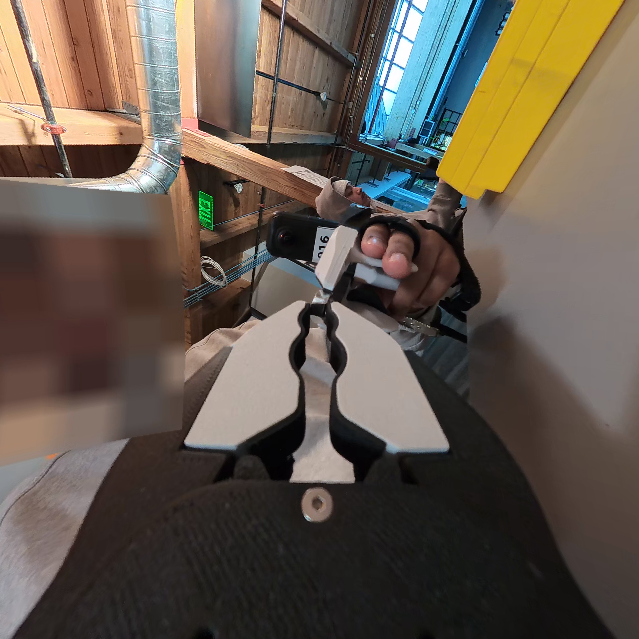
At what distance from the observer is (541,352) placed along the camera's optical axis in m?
0.148

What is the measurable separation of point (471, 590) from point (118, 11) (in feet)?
10.217

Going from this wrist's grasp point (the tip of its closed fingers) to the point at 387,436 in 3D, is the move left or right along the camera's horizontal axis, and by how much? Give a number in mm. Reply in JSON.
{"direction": "right", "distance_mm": 17}

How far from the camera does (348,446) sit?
7.3cm

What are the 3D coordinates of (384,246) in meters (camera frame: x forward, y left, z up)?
(0.170, -0.041, 0.046)

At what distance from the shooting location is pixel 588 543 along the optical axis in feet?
0.275

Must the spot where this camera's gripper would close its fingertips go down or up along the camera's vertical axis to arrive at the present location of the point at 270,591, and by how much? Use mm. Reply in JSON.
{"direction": "down", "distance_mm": 48}

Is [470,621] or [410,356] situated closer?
[470,621]

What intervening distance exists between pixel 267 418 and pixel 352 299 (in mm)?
154

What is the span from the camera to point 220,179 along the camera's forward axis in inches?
135.44

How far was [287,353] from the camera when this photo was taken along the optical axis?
0.093 metres

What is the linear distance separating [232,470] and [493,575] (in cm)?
5.2

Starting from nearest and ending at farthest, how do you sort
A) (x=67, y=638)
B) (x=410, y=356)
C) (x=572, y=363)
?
(x=67, y=638), (x=410, y=356), (x=572, y=363)

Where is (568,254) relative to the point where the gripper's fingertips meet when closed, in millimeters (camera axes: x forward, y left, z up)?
(23, -157, 34)

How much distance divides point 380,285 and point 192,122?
2.754 metres

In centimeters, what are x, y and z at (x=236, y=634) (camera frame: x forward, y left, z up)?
(3.7, 1.1, -4.3)

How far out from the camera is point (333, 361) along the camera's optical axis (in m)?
0.108

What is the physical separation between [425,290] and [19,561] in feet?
1.310

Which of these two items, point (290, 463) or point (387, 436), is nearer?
point (387, 436)

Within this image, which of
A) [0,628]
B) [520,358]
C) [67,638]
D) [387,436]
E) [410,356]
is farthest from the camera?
[0,628]

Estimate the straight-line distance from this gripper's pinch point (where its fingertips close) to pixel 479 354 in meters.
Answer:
0.156

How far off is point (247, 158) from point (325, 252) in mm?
2260

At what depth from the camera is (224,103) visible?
209.4 centimetres

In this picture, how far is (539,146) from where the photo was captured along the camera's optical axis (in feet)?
1.107

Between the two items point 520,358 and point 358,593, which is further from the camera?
point 520,358

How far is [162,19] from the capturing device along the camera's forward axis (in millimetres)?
1516

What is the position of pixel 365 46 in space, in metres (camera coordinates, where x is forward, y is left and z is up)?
(4.631, -0.796, 4.723)
